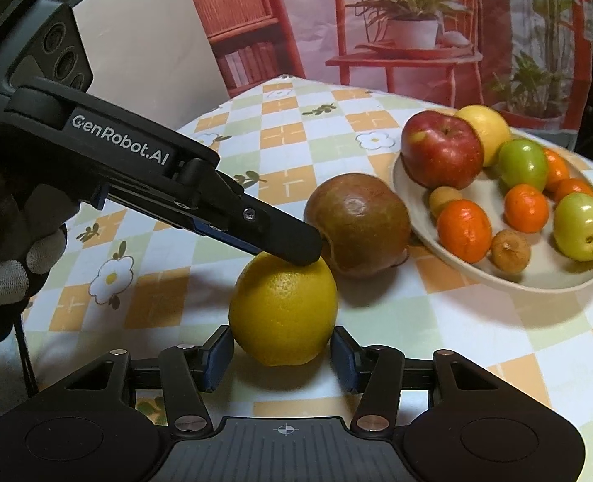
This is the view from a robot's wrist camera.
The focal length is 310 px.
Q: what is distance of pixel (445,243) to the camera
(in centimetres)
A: about 17.3 cm
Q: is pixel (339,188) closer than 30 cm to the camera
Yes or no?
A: yes
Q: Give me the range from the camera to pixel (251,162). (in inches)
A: about 12.9 in
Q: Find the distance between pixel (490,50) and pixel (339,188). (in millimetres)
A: about 872 mm
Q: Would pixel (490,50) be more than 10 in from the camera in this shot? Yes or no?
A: yes
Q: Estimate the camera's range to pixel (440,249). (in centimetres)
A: about 16.5 cm
